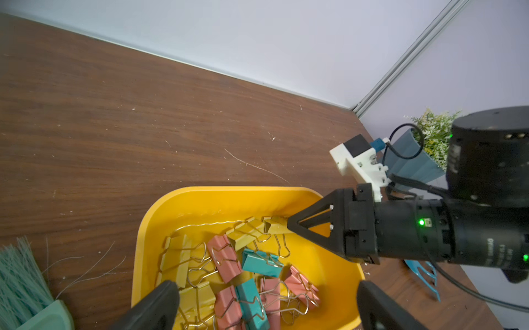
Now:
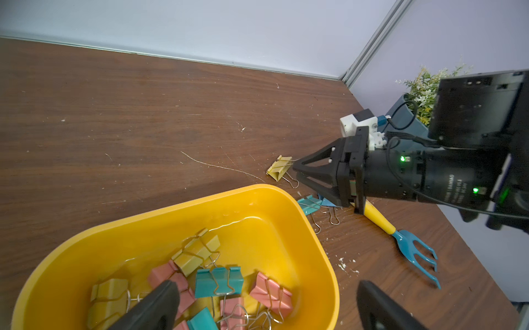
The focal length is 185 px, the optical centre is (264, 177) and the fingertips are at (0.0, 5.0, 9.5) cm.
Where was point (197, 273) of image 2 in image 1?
[244, 251]
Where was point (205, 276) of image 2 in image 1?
[251, 254]
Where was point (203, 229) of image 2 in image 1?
[251, 217]
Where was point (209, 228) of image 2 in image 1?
[255, 217]
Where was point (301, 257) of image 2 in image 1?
[328, 262]
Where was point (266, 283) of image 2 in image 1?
[299, 275]
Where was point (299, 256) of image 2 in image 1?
[326, 260]
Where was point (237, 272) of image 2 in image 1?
[276, 259]
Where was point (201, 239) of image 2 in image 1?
[249, 224]
